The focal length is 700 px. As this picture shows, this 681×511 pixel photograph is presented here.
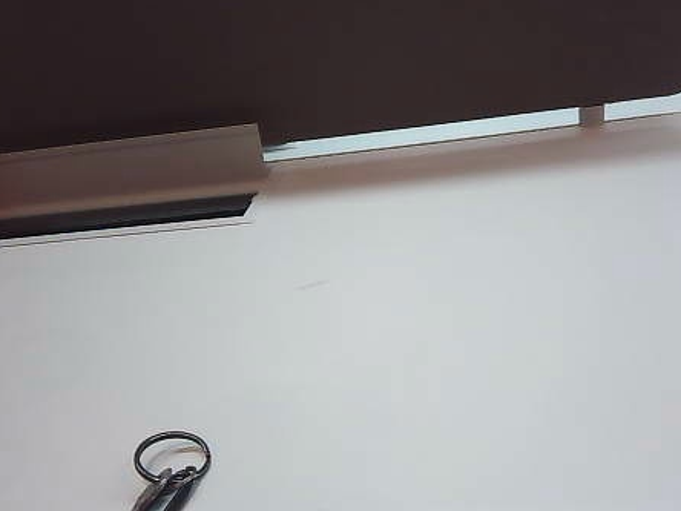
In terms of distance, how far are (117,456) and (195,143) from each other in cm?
40.0

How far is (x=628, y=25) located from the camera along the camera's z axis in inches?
24.56

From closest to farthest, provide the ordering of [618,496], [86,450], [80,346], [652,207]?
[618,496] < [86,450] < [80,346] < [652,207]

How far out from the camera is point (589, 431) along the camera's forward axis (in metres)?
0.316

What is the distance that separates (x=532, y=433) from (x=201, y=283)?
290 millimetres

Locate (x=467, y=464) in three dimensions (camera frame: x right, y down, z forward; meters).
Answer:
(0.058, 0.095, 0.312)

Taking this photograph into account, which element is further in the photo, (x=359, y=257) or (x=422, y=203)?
(x=422, y=203)

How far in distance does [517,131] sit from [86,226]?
1.432 feet

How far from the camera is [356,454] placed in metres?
0.330

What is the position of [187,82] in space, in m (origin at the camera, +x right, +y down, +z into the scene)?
(-0.149, -0.169, 0.703)

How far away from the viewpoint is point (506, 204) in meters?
0.562

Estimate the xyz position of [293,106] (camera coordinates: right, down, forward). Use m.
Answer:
(-0.046, -0.147, 0.701)

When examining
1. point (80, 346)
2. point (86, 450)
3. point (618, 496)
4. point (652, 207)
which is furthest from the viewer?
point (652, 207)

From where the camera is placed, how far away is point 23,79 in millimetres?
725

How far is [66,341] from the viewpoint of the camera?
1.579 feet

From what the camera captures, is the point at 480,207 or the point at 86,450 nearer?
the point at 86,450

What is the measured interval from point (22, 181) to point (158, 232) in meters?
0.210

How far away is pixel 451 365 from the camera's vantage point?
0.380m

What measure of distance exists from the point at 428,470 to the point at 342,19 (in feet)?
1.519

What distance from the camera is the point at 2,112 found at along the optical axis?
74.8 cm

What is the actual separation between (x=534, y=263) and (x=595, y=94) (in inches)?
10.59

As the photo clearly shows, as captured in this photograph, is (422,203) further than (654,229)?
Yes

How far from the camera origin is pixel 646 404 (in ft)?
1.072
